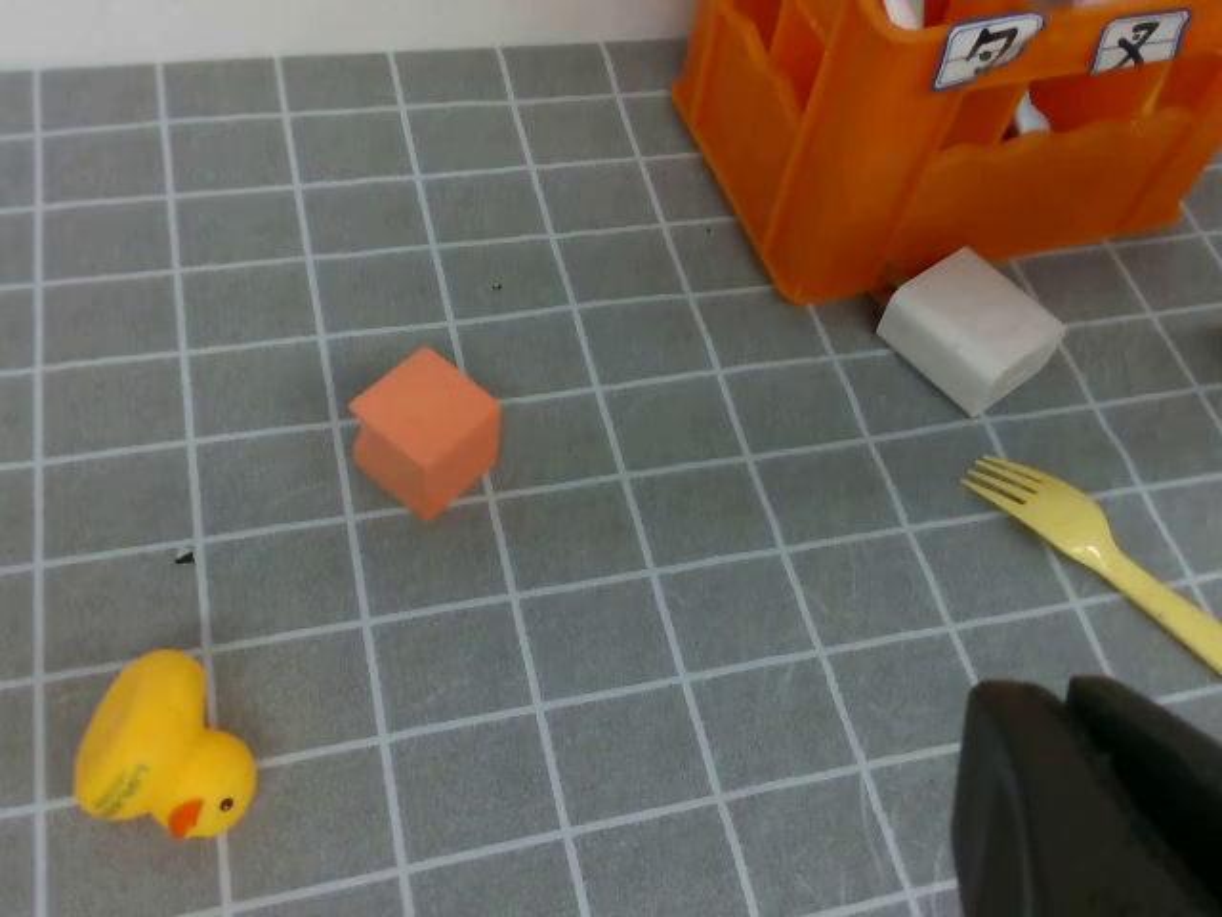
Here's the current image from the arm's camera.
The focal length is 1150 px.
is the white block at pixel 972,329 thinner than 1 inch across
No

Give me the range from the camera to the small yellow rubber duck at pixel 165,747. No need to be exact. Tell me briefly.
Roughly 12 inches.

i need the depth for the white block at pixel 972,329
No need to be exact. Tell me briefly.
That's 18 inches.

